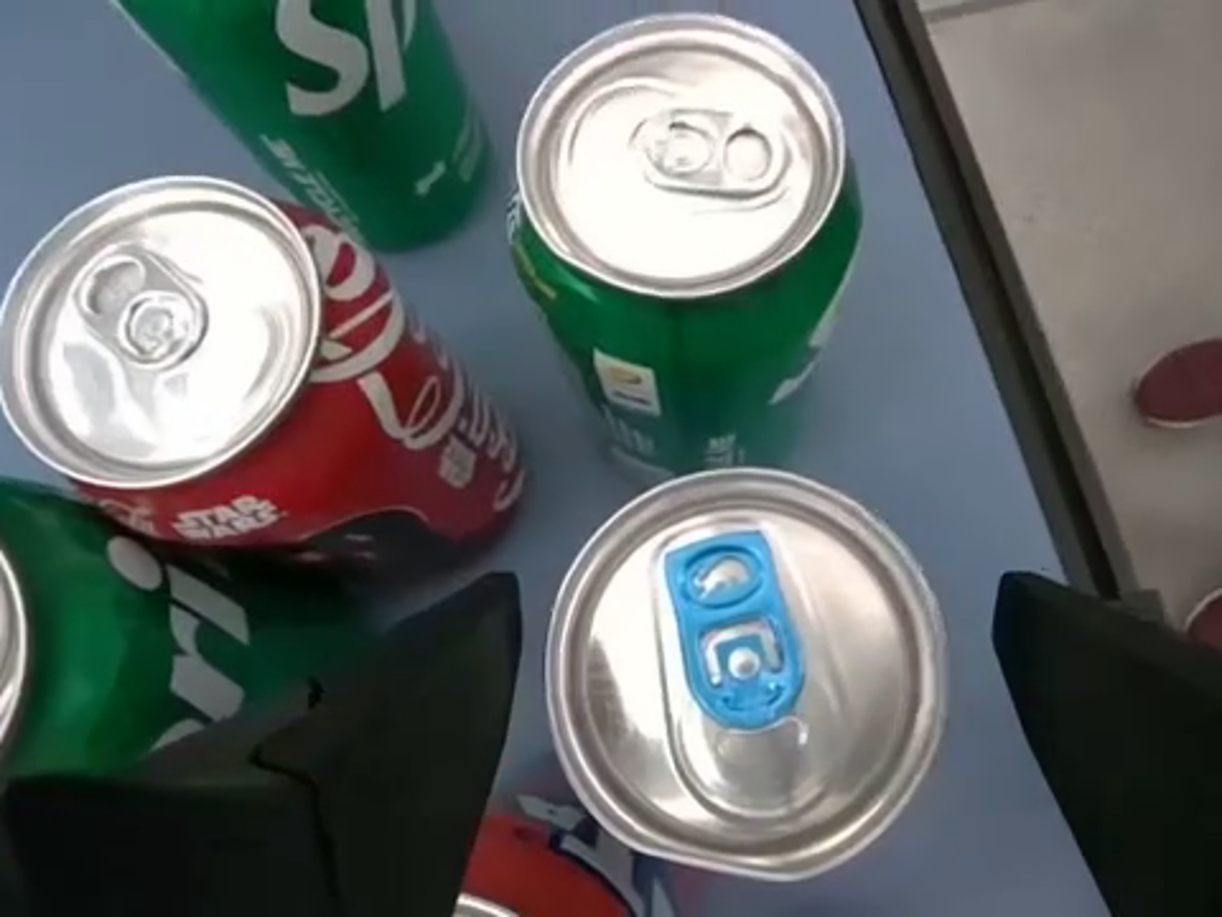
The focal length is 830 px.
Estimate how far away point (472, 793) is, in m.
0.089
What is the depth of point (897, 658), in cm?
11.0
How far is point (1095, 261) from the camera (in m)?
1.100
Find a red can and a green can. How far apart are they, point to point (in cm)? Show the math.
Red can: pixel (230, 385), depth ≈ 13.3 cm
Green can: pixel (683, 220), depth ≈ 13.6 cm
Difference across the image ≈ 7.9 cm
Depth difference = 13.6 - 13.3 = 0.3 cm
Distance = sqrt(difference across the image^2 + depth difference^2) = sqrt(7.9^2 + 0.3^2) = 7.9 cm
